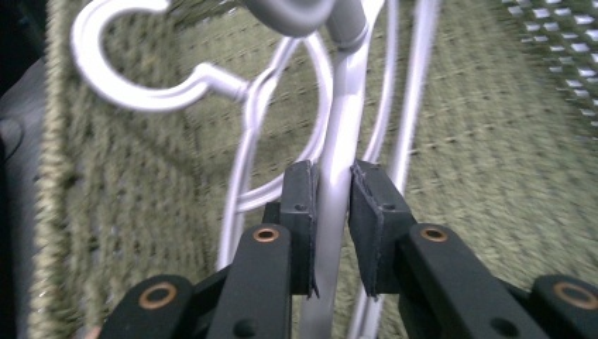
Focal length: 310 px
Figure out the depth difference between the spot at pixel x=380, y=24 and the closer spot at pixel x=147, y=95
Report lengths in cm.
approx. 9.3 cm
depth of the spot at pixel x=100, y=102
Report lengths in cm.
approx. 14.1 cm
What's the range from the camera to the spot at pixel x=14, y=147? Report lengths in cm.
approx. 96.0 cm
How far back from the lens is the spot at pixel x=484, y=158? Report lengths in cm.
approx. 19.1 cm
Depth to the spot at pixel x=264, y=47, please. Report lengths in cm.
approx. 25.1 cm
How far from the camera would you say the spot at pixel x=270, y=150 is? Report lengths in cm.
approx. 22.2 cm
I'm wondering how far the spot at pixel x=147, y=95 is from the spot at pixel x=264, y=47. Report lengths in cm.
approx. 13.2 cm
